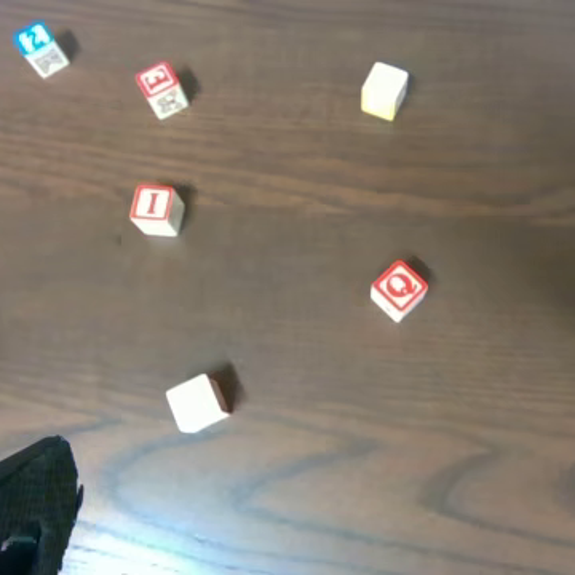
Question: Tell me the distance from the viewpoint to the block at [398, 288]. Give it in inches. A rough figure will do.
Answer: 15 in.

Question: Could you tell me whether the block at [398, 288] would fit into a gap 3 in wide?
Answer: Yep.

